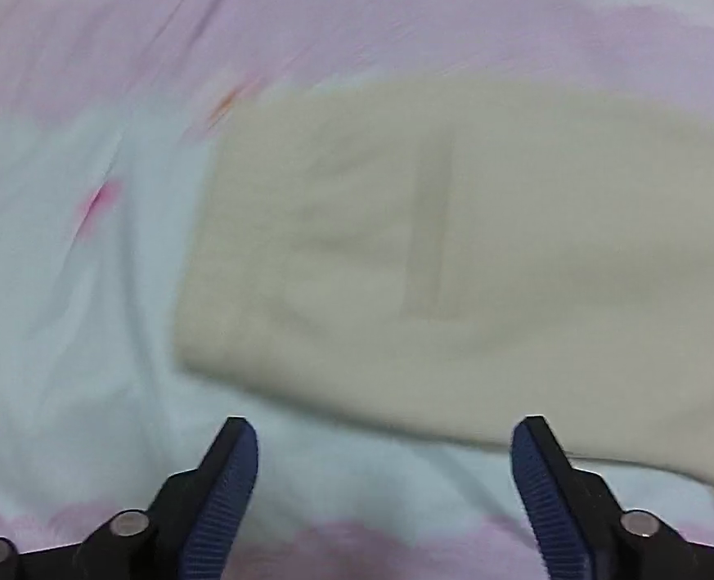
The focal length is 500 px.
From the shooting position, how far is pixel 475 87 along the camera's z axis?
287 mm

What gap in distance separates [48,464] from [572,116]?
1.200 feet

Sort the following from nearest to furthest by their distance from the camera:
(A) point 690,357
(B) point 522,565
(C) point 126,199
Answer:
(B) point 522,565, (A) point 690,357, (C) point 126,199

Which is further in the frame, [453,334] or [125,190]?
[125,190]

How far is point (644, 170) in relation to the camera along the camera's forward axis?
0.27 metres

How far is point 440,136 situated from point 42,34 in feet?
1.06

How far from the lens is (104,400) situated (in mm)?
237

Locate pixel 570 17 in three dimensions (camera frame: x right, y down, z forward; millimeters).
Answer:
(153, -201, 306)

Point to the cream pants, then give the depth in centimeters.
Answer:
(554, 267), 25.0 centimeters

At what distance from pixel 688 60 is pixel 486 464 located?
335 mm

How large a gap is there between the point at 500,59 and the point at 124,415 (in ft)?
1.01

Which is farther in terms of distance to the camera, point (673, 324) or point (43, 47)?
point (43, 47)

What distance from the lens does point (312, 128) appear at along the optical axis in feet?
0.93

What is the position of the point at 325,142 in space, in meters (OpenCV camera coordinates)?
(-0.018, -0.084, 0.279)

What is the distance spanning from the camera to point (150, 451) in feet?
0.76

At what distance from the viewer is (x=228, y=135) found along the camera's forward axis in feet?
0.94

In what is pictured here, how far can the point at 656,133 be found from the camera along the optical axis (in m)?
0.28

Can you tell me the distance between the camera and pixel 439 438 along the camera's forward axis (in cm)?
22.4
